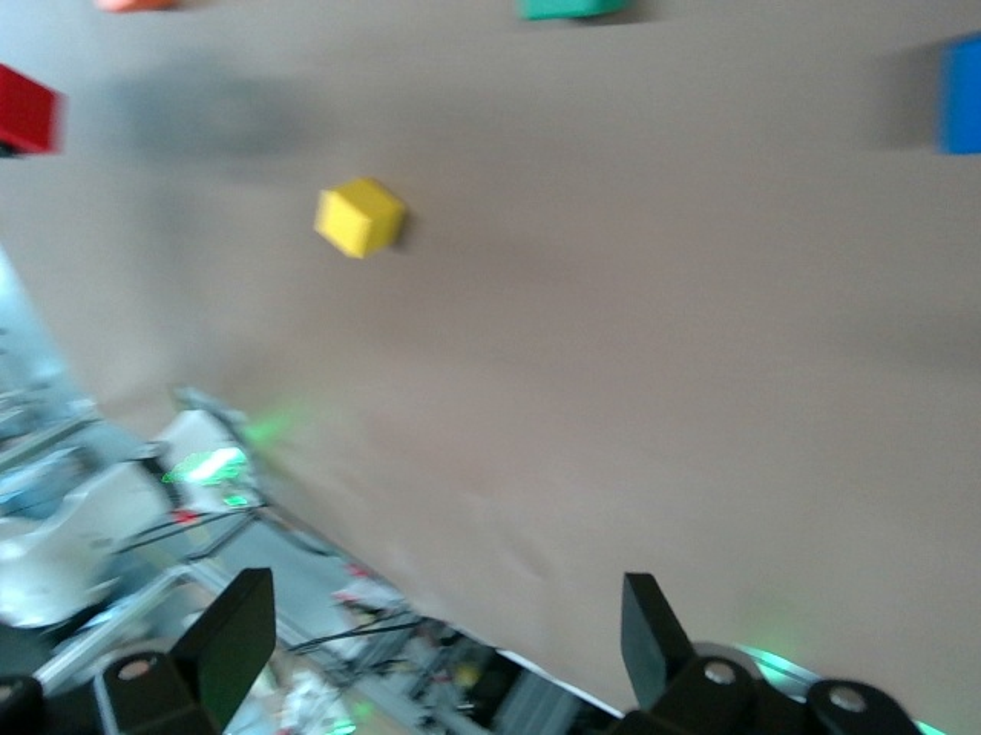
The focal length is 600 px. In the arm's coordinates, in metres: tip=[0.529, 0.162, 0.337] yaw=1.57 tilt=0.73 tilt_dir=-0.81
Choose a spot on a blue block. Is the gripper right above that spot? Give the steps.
Blue block: pixel (958, 118)
Spot straight below the gripper: (741, 220)
Gap right in the picture ≈ 0.093 m
Gap up in the picture ≈ 0.081 m
Picture right, in the arm's axes = (cos(yaw), sin(yaw)) = (cos(1.57), sin(1.57)) = (0.001, 1.000)
Picture up, in the arm's axes = (-sin(yaw), cos(yaw)) = (-1.000, 0.001)
Move = gap right × picture right + gap up × picture up = 0.093 × (0.001, 1.000) + 0.081 × (-1.000, 0.001) = (-0.081, 0.093) m
Target = tip + move = (0.529, 0.162) + (-0.081, 0.093) = (0.448, 0.255) m
Distance to move = √((-0.081)² + 0.093²) = 0.123 m
Lined up (within 0.02 m)? 0.123 ≥ 0.02, so no
